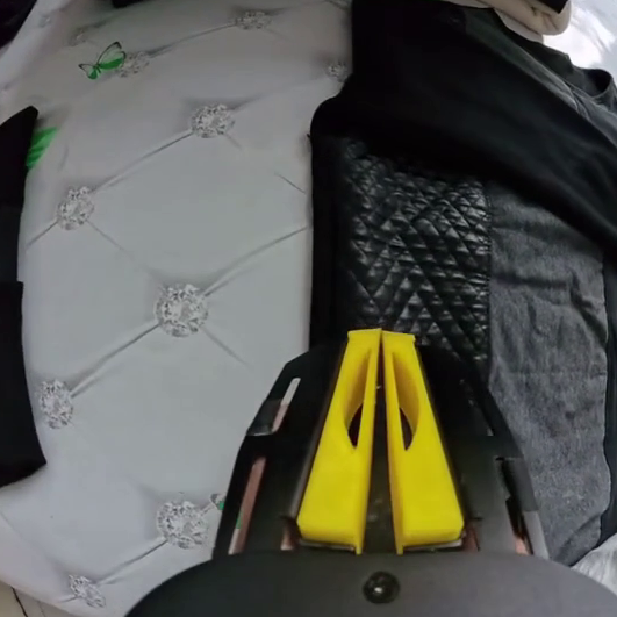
**Estimate depth: the spot at pixel (461, 69). Report lengths in cm. Answer in JSON.**
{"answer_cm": 25.7}

**Compared with the spot at pixel (268, 66), is the spot at pixel (427, 239) closer to the camera? Answer in JSON.**
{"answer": true}

**How far is the spot at pixel (313, 165) located from the spot at pixel (461, 69) in cm? Answer in JSON.**
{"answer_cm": 19.1}

